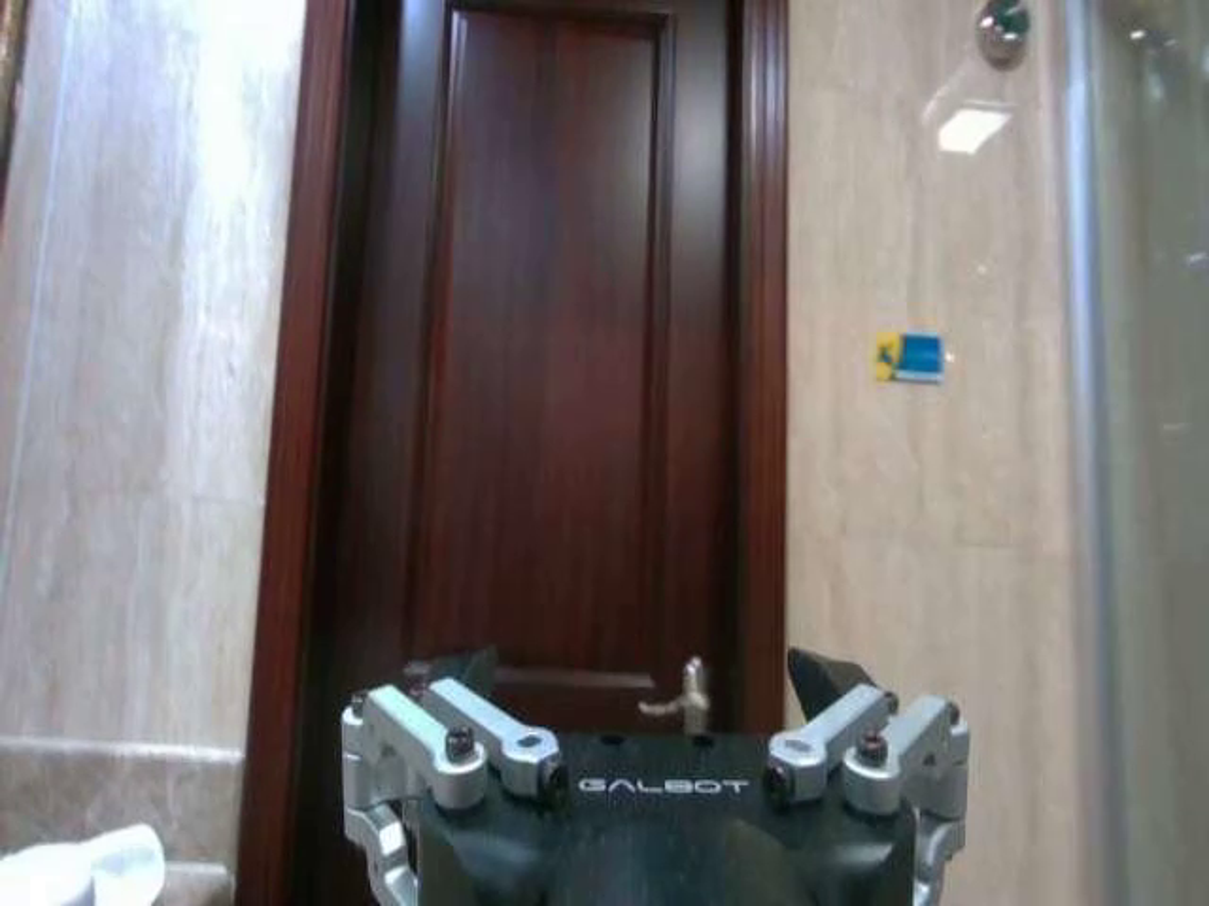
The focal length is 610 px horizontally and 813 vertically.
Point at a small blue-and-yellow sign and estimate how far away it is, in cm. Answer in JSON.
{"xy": [909, 357], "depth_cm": 100.4}
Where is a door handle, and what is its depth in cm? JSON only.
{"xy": [690, 703], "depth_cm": 98.8}
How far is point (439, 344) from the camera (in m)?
1.062
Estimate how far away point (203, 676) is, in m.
0.902
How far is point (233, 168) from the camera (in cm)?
97.5
